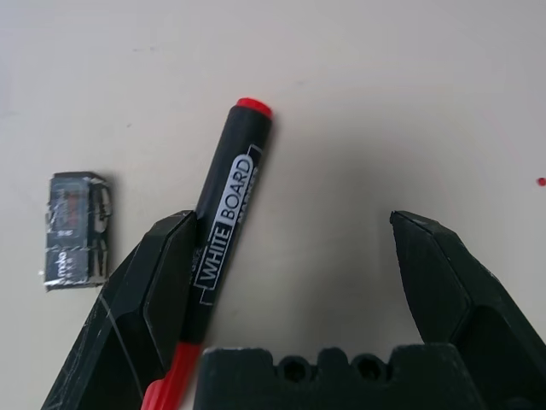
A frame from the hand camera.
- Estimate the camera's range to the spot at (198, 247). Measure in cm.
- Somewhere near 12.2cm.
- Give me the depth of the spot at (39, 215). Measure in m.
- 0.133m or so.
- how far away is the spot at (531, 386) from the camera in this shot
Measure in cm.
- Its depth is about 6.5cm.
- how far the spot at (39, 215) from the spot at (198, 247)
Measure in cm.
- They're about 6.7cm apart.
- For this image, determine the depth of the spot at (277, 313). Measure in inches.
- It's about 5.0in away.
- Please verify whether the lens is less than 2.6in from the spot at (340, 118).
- no
